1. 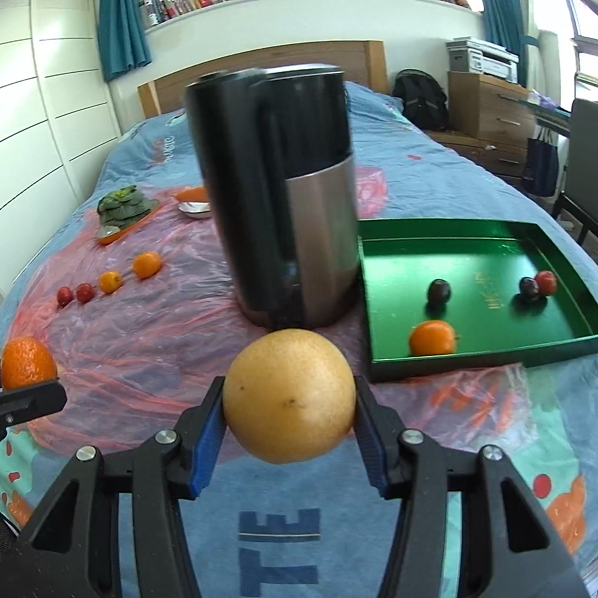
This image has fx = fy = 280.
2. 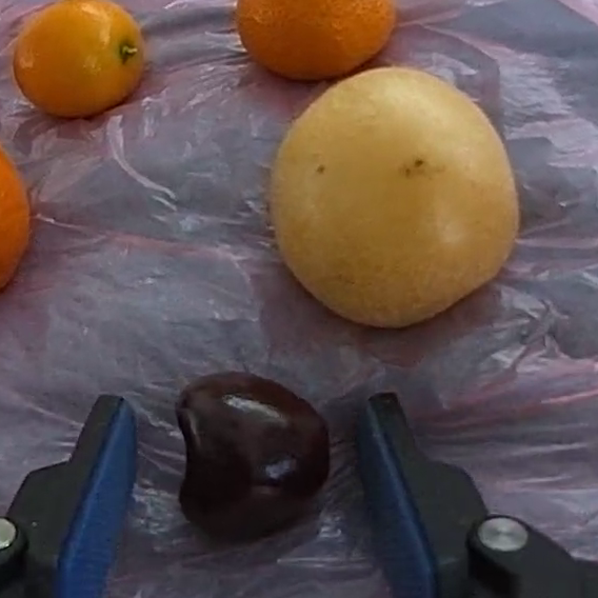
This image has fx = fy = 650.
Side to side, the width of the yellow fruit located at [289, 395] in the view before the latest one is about 48 millimetres.
